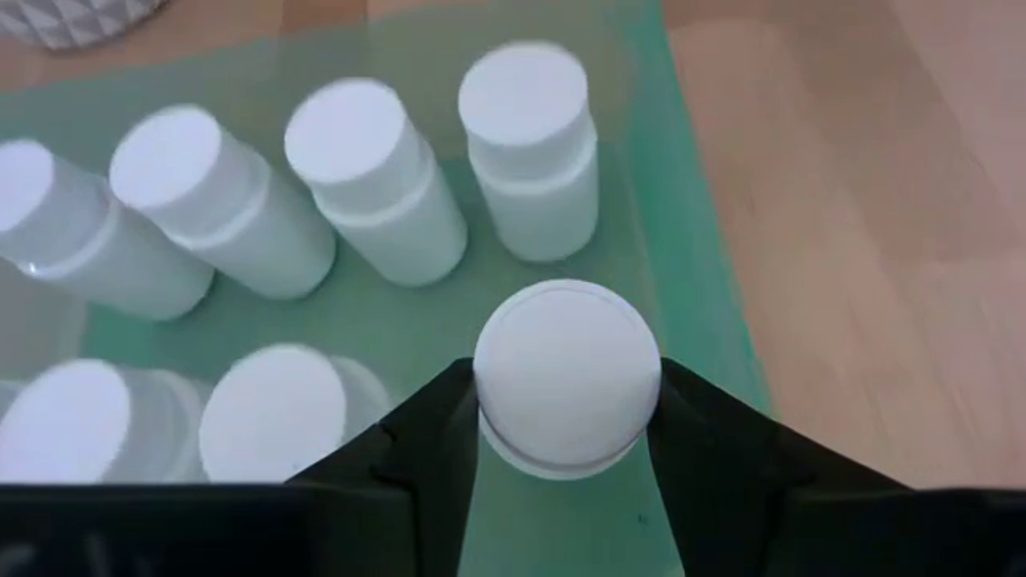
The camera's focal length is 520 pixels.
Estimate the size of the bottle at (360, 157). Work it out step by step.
Real span ≈ 7.5 cm
Endpoints: (317, 90), (439, 278)
Apparent span = sqrt((439 - 317)^2 + (278 - 90)^2) = 224 px
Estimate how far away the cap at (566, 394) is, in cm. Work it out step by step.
Real span ≈ 3.8 cm
Endpoints: (566, 281), (566, 478)
Apparent span = 478 - 281 = 197 px
Distance from the camera = focal length * real span / apparent span = 520 * 3.8 / 197 = 10.0 cm
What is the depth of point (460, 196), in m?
0.21
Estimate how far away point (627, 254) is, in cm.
19.5
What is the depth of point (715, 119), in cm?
21.0
